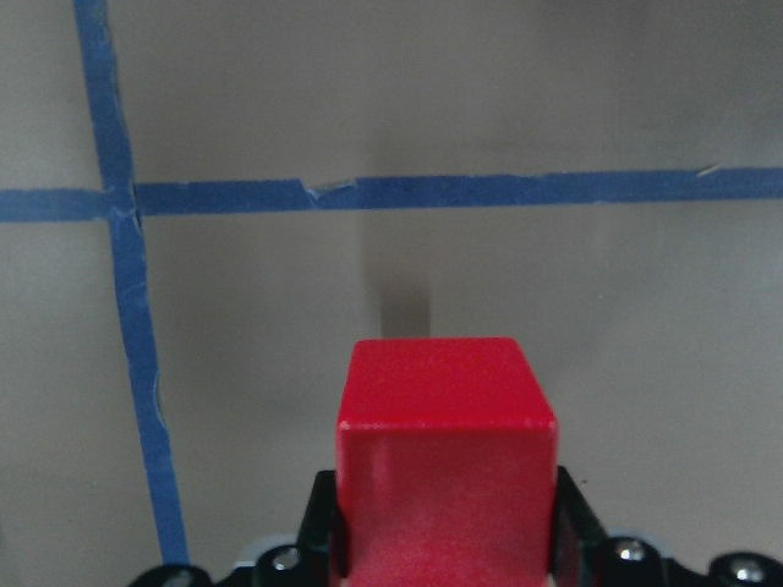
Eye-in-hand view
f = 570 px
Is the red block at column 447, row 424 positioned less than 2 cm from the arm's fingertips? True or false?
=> false
